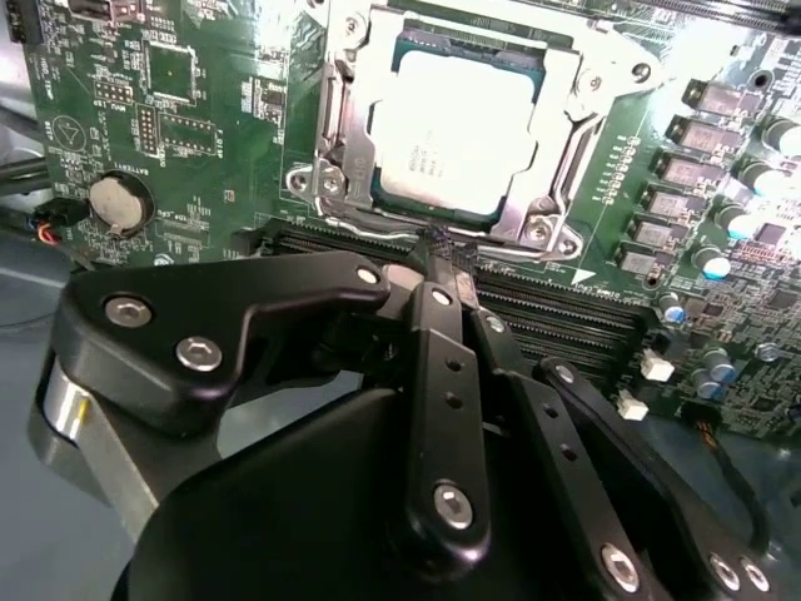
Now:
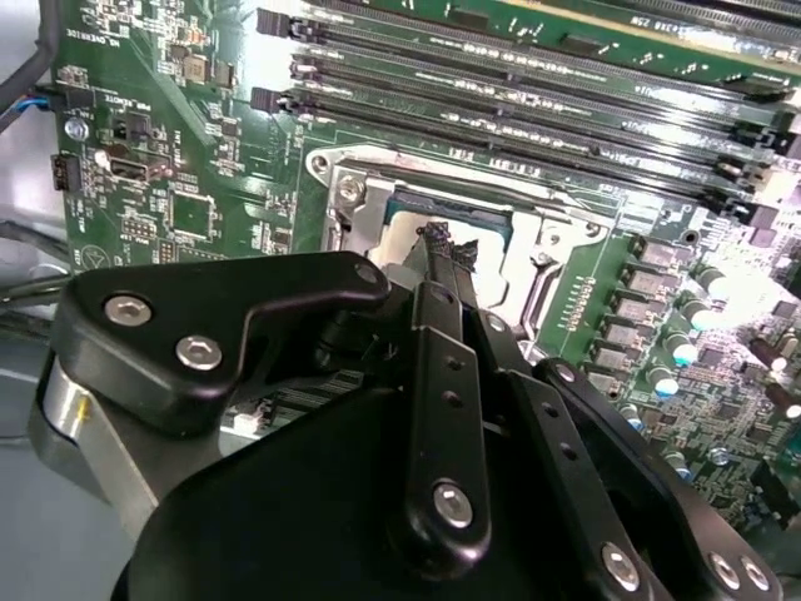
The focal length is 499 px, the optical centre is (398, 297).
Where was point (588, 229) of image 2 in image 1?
[636, 74]
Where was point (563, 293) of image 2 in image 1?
[601, 158]
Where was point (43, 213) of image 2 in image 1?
[9, 84]
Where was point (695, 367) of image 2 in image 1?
[750, 247]
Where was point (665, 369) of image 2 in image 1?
[714, 250]
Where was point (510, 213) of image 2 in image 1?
[542, 52]
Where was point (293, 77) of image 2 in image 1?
out of view
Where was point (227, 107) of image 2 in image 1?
out of view
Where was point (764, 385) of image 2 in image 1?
out of view
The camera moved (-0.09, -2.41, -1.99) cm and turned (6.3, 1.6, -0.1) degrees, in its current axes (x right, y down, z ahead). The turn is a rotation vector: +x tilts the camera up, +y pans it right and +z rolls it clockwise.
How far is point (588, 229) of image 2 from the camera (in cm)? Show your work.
Same point in image 1: (636, 74)
Lens distortion: small
Corrected for the turn = (636, 74) rotated by (-6.3, -1.6, 0.1) degrees = (610, 140)
Parallax in y = 140 - 229 = -89 px
Pixels from centre = 140 - 297 = -157 px
Depth = (focal length * move down - pixels from centre * move ahead) / parallax = (499 * (-2.41) - (-157) * (-1.99)) / (-89) = (-1202.59 - 312.43) / (-89) = -1515.02 / (-89) = 17.0 cm
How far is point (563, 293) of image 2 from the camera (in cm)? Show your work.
Same point in image 1: (601, 158)
Lens distortion: small
Corrected for the turn = (601, 158) rotated by (-6.3, -1.6, 0.1) degrees = (581, 217)
Parallax in y = 217 - 293 = -76 px
Pixels from centre = 217 - 297 = -80 px
Depth = (focal length * move down - pixels from centre * move ahead) / parallax = (499 * (-2.41) - (-80) * (-1.99)) / (-76) = (-1202.59 - 159.2) / (-76) = -1361.79 / (-76) = 17.9 cm
